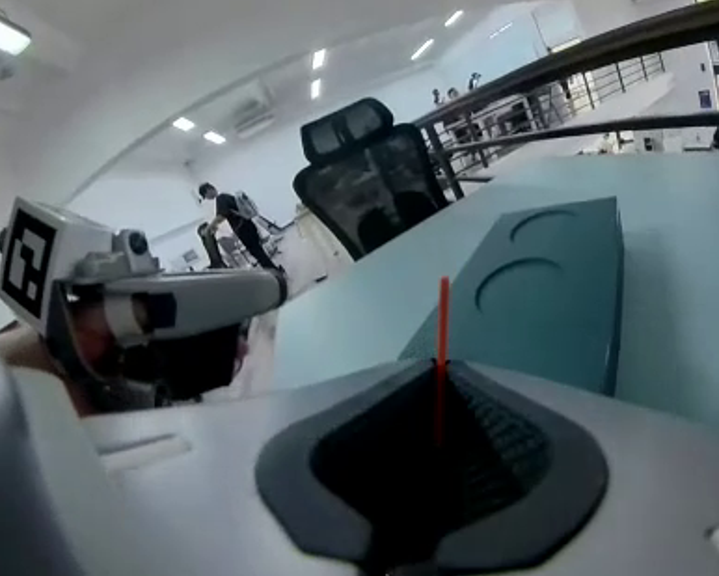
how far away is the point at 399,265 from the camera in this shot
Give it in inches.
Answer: 21.7
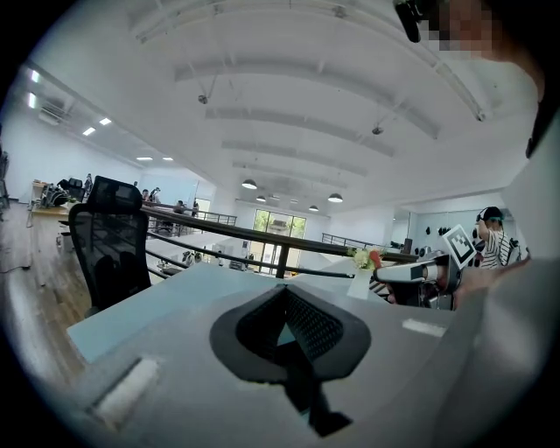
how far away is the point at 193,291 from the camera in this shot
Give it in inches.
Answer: 18.3
